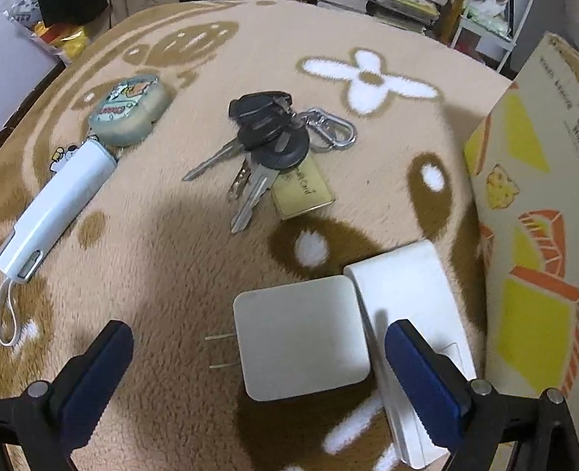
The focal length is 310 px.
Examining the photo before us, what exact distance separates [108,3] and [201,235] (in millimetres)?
918

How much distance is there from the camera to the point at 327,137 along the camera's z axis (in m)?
0.182

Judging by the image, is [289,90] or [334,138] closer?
[334,138]

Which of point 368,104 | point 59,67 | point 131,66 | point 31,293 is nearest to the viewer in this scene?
point 31,293

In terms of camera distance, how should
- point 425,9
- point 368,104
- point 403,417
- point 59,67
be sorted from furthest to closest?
point 59,67
point 425,9
point 368,104
point 403,417

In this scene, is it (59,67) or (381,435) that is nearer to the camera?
(381,435)

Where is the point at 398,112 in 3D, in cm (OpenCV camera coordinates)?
(8.1, -8.9, 20.0)

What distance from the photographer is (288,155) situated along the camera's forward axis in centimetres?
15.9

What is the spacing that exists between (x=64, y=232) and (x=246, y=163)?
0.128m

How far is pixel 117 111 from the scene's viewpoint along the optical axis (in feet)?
0.564

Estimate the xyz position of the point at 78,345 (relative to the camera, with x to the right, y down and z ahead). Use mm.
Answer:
(-109, 59, 126)

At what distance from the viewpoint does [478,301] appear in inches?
5.98

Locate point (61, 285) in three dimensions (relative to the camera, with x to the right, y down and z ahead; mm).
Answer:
(-131, 29, 140)

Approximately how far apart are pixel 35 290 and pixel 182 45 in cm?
24.8

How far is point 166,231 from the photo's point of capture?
155 mm

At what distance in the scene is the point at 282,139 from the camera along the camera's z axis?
0.530 feet

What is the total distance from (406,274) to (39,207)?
21.9 cm

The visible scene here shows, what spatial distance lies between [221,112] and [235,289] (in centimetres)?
12.1

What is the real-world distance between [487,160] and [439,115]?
6.4 centimetres

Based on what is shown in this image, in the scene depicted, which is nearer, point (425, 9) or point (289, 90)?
point (289, 90)

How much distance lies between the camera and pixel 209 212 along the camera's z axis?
6.27 inches

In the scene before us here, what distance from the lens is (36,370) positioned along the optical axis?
0.377 feet

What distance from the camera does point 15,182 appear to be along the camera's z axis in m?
0.171
